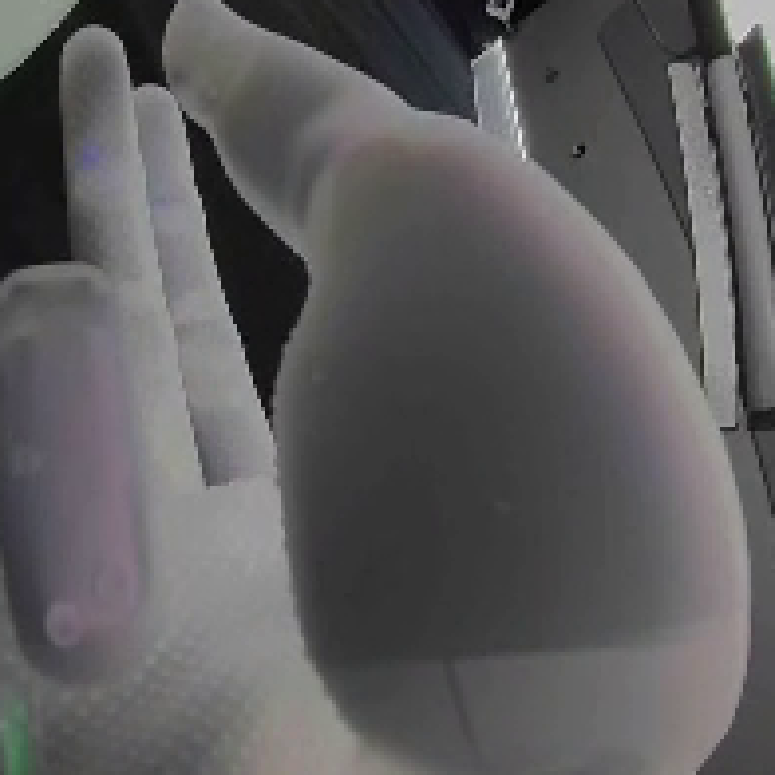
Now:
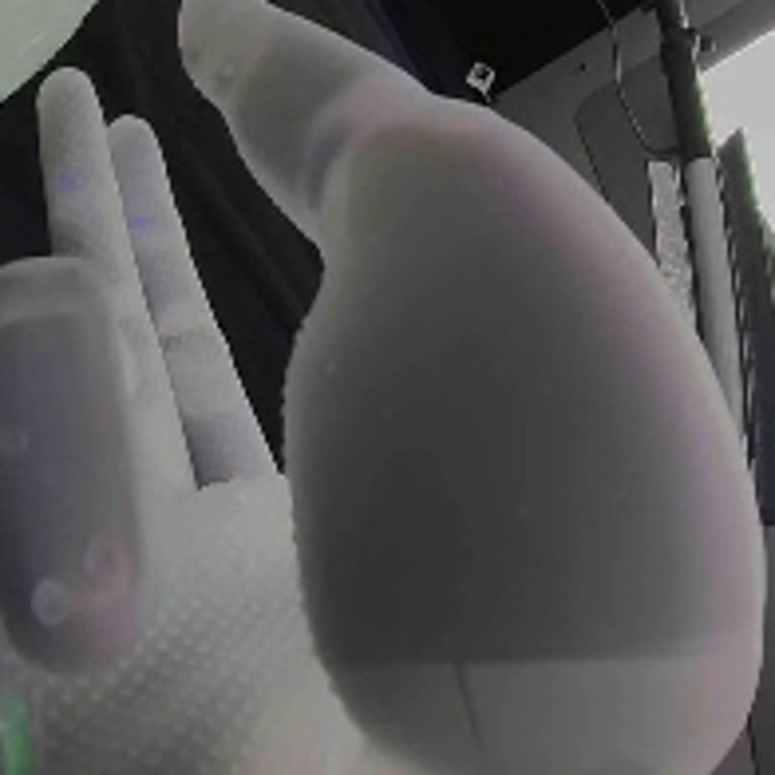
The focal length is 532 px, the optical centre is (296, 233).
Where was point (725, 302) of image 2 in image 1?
[752, 199]
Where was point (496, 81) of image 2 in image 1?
[516, 7]
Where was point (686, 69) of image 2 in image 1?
out of view
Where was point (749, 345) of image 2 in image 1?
out of view
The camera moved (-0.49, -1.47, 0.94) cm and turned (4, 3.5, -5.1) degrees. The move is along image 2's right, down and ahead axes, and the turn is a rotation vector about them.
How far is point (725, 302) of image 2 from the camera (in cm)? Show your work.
Same point in image 1: (752, 199)
Lens distortion: too large to triangulate
Depth ≈ 49.0 cm
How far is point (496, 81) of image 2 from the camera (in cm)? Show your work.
Same point in image 1: (516, 7)
Lens distortion: too large to triangulate
Depth ≈ 284.5 cm
